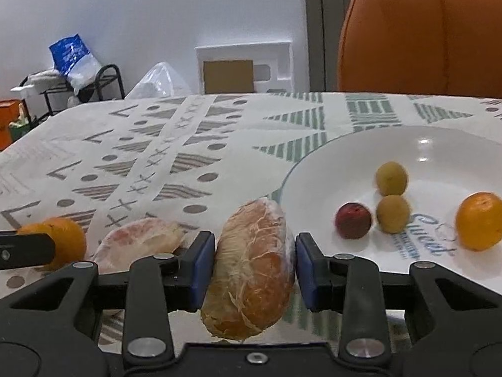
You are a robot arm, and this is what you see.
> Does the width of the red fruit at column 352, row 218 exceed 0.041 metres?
no
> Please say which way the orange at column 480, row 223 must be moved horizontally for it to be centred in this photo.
left
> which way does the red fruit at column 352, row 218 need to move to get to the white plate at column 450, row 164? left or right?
right
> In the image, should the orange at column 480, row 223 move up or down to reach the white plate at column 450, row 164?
up
